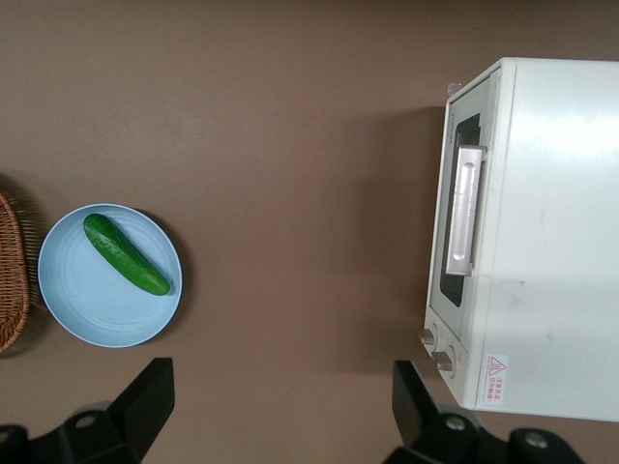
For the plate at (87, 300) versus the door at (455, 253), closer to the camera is the door.
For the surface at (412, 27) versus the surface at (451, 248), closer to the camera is the surface at (451, 248).
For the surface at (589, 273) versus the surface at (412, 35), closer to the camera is the surface at (589, 273).
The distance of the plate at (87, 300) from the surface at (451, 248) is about 0.55 m.
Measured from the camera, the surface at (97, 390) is 0.62 m away.
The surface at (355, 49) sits 0.55 m from the camera.
